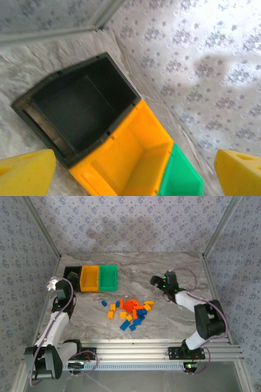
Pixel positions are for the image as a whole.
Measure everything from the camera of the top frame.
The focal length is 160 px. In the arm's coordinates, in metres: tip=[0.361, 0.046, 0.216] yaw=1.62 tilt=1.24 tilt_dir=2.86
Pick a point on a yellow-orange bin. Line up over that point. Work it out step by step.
Yellow-orange bin: at (134, 143)
Spot straight below the gripper: (29, 191)
Gap right in the image ~ 0.185 m
Gap up in the image ~ 0.117 m
Image right, in the arm's axes = (cos(yaw), sin(yaw)) = (cos(1.62), sin(1.62)) = (-0.049, 0.999)
Image up, in the arm's axes = (-sin(yaw), cos(yaw)) = (-0.999, -0.049)
Move = gap right * image right + gap up * image up = 0.185 * (-0.049, 0.999) + 0.117 * (-0.999, -0.049) = (-0.126, 0.179) m
Target = tip + move = (0.361, 0.046) + (-0.126, 0.179) = (0.235, 0.225) m
Length of the move = sqrt((-0.126)**2 + 0.179**2) = 0.219 m
Lined up to begin with (within 0.02 m)? 0.219 >= 0.02, so no
